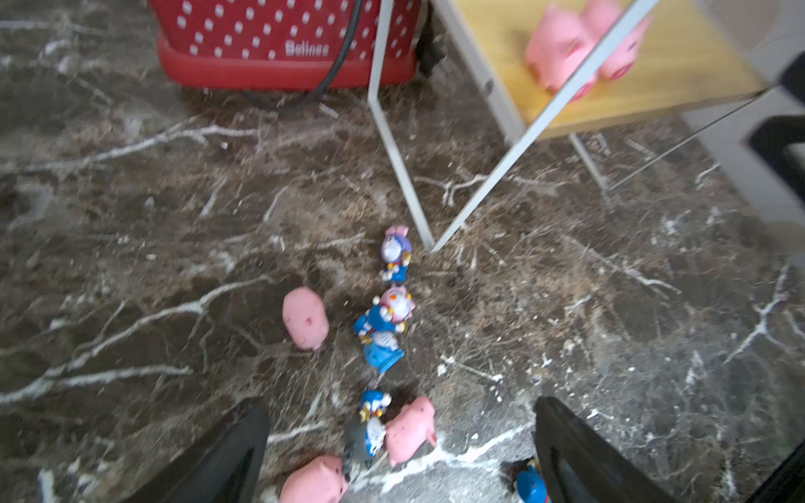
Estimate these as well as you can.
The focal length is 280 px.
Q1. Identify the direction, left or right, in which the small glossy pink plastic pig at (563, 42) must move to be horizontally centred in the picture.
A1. left

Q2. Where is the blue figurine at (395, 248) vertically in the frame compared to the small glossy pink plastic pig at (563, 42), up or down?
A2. down

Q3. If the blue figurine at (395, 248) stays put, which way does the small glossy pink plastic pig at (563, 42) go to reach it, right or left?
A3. left

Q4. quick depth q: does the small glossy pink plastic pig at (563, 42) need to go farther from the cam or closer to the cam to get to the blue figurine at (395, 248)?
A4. farther

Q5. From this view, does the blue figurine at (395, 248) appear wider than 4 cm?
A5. no

